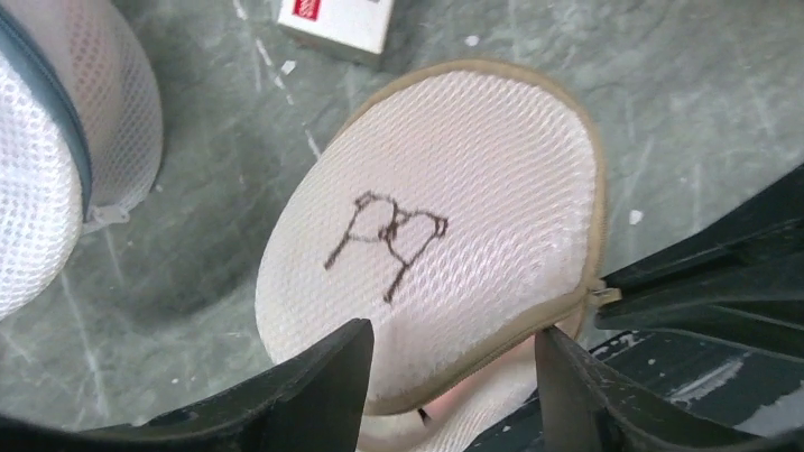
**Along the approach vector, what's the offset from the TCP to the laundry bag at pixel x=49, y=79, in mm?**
About 70 millimetres.

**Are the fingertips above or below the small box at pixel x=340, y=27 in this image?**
Below.

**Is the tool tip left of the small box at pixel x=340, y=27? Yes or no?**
No.

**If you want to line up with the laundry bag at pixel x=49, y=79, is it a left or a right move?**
Left.

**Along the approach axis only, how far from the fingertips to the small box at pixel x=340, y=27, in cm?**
About 18.2 centimetres.

